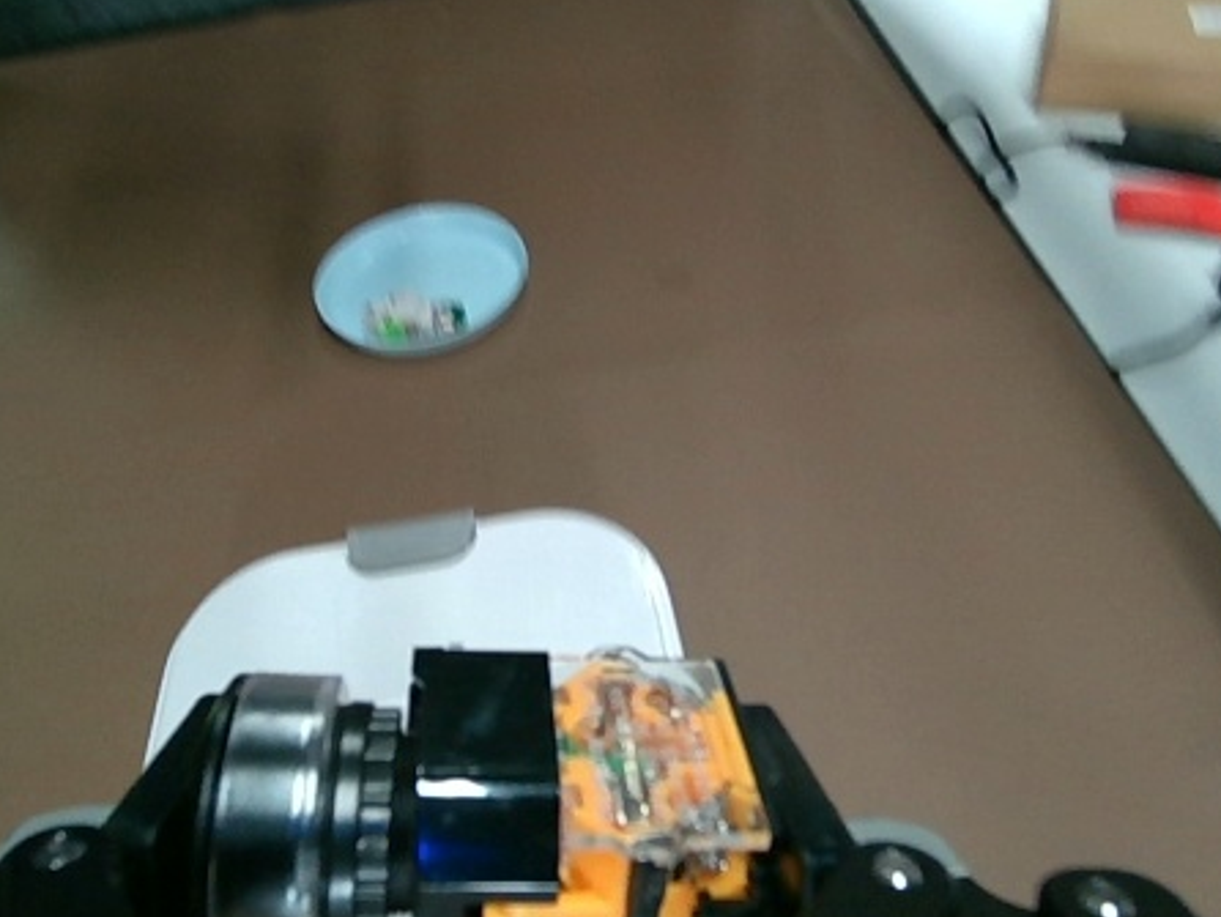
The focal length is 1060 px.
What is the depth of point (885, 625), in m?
0.63
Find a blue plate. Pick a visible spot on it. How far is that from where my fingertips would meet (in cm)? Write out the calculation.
Where the fingertips would meet: at (497, 746), depth ~ 16.4 cm
Blue plate: at (417, 280), depth ~ 91.8 cm
Forward = object depth - fingertip depth = 91.8 - 16.4 = 75.4 cm
Right of the fingertips ~ -11.9 cm
Down from the fingertips ~ -12.9 cm
Distance = sqrt(forward**2 + right**2 + down**2) = sqrt(75.4**2 + (-11.9)**2 + (-12.9)**2) = 77.4 cm
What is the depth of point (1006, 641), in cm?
61.7
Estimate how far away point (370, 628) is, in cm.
49.1
